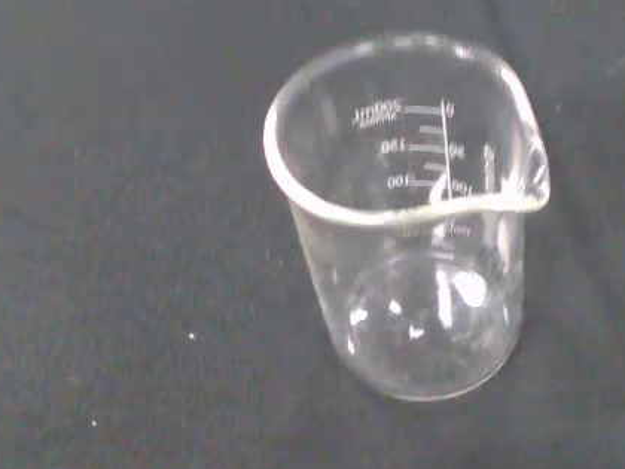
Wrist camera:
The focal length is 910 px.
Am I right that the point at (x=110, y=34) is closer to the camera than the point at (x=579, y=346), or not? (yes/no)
no
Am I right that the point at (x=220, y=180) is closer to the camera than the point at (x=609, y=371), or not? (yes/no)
no
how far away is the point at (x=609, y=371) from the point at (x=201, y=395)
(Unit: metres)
roughly 0.127 m
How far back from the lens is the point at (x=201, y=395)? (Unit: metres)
roughly 0.291 m
